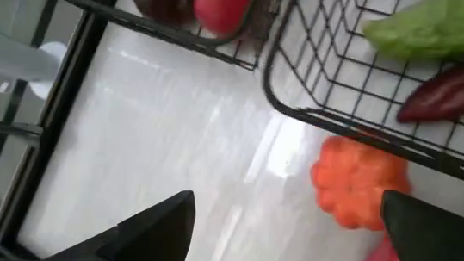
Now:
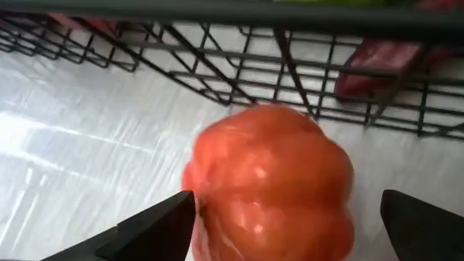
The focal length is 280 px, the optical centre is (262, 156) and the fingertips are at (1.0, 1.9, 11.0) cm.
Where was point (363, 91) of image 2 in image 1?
[416, 120]
